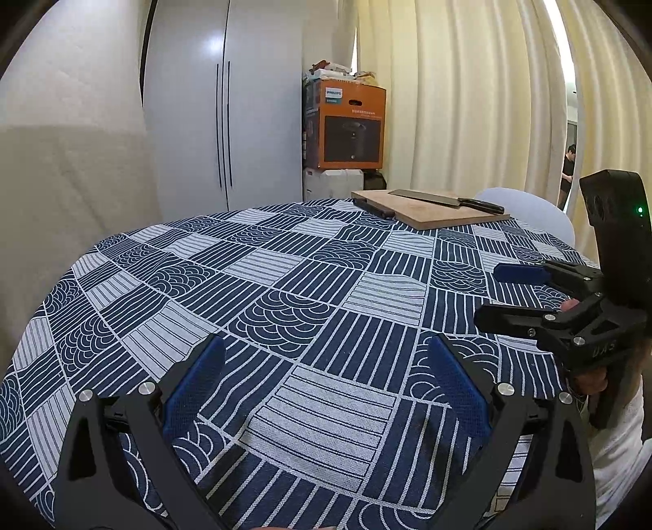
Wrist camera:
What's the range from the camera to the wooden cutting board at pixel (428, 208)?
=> 489 mm.
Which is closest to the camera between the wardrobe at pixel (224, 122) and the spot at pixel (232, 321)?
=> The spot at pixel (232, 321).
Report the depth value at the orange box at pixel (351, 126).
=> 1267 mm.
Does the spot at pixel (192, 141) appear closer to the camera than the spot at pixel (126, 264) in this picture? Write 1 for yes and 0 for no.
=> 0
